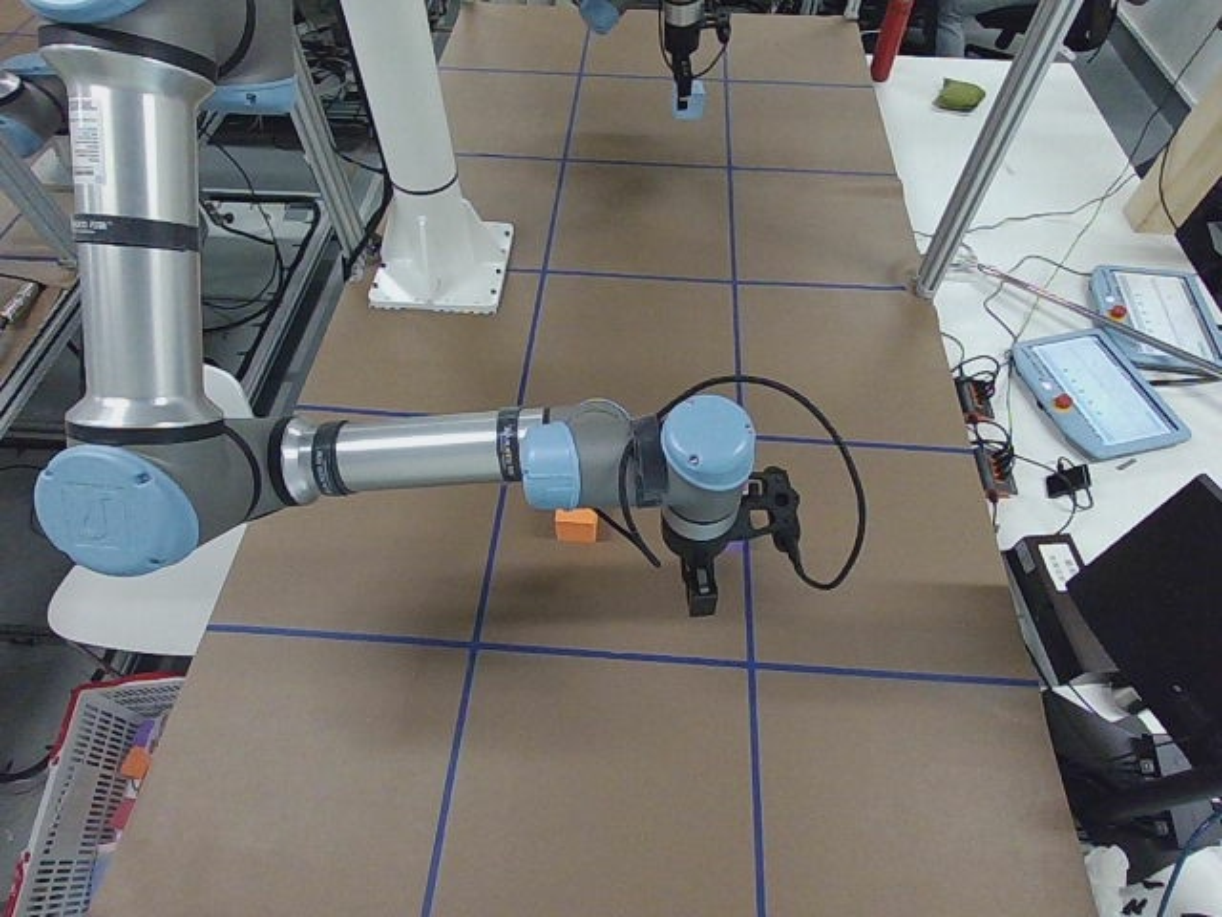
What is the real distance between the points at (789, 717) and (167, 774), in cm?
82.8
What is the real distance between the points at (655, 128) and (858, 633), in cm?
133.8
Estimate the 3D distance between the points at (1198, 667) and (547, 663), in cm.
80.5
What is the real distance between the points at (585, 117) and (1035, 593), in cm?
148.2
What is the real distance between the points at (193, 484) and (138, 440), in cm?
5.5
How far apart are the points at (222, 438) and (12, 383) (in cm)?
110.3
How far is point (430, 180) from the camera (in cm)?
125.4
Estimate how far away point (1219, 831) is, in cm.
95.9
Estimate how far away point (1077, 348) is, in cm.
146.9
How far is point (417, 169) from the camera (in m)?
1.225
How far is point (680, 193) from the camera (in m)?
1.632
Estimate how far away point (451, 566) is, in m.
1.091
